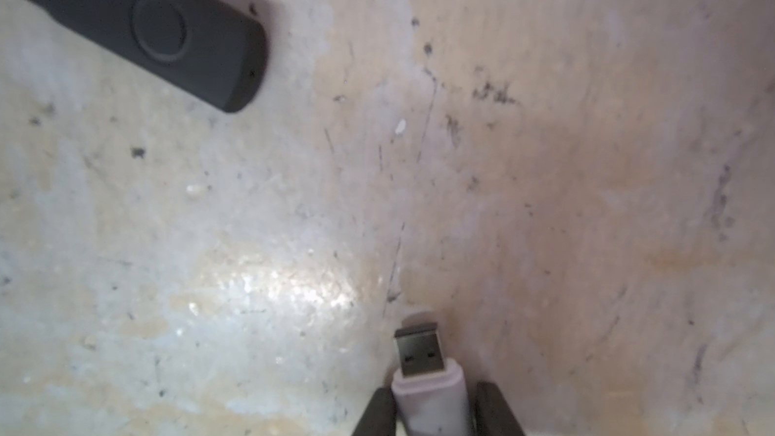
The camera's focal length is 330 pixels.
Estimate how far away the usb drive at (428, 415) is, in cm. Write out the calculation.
Actual size: about 1.9 cm
Opposite edges: (402, 421), (470, 406)
Size in the image = sqrt((470 - 402)^2 + (421 - 406)^2) = 70 px
Depth = focal length * actual size / size in the image = 330 * 1.9 / 70 = 9.0 cm
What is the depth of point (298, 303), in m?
0.09
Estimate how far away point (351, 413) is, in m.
0.10
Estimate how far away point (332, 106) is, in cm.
7.6
